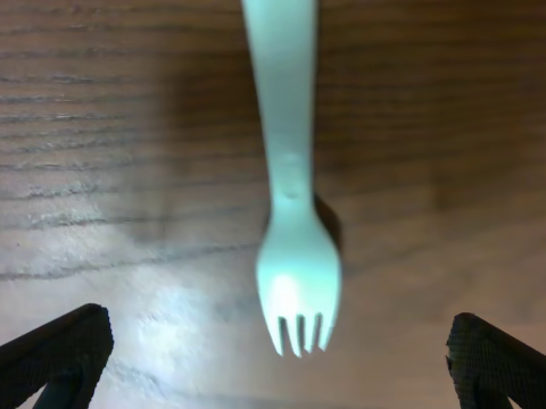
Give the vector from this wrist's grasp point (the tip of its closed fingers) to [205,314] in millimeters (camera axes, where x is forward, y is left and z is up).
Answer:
(31, 24, -3)

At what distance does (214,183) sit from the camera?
0.370 feet

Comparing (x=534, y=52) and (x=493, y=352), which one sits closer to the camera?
(x=493, y=352)

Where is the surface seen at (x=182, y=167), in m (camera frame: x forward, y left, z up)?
(0.110, 0.027, 0.011)

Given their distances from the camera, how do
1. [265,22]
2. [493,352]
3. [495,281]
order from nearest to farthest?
[493,352]
[265,22]
[495,281]

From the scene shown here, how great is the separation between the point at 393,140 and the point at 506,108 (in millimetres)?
37

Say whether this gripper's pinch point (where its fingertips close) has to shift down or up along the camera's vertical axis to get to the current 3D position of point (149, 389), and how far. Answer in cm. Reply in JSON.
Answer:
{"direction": "down", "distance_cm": 3.3}

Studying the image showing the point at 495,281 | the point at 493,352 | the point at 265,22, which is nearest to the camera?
the point at 493,352

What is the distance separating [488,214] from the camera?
0.12 metres

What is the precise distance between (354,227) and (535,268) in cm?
7.0

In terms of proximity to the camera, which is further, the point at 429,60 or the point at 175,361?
the point at 175,361

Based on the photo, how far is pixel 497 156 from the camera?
0.382ft

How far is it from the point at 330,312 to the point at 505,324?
70 mm

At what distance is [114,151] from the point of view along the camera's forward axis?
10.7 centimetres

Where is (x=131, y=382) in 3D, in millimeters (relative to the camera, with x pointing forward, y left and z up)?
(133, 51, -64)

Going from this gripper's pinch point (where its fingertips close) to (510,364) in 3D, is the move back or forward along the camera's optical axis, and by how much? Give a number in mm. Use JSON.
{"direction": "back", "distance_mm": 24}

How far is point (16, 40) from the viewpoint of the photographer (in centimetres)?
9.7

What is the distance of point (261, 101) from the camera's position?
0.346 feet

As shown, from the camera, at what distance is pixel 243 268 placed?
0.401 feet

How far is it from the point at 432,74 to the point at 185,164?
0.08m

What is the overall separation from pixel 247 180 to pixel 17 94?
67 mm

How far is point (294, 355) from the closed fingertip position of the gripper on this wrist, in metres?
0.04

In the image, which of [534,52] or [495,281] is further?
[495,281]

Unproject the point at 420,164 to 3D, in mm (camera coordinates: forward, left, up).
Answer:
(115, -46, 13)

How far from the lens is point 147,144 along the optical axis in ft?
0.35

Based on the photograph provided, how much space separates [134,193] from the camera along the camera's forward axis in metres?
0.11

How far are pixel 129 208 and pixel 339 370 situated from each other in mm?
96
